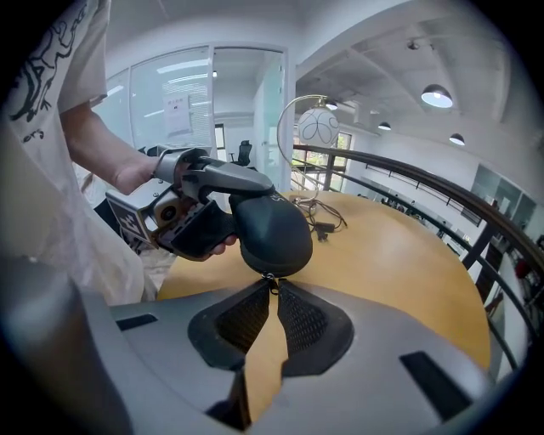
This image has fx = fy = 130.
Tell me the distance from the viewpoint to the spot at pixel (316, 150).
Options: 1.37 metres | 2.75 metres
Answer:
1.37 metres
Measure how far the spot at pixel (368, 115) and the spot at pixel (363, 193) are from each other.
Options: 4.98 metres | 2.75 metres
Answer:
2.75 metres
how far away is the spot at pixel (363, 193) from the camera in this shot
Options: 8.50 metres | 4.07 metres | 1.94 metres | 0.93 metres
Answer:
4.07 metres
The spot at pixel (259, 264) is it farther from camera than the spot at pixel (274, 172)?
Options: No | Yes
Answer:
No
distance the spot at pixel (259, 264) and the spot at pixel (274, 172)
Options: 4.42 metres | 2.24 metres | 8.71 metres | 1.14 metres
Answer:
2.24 metres
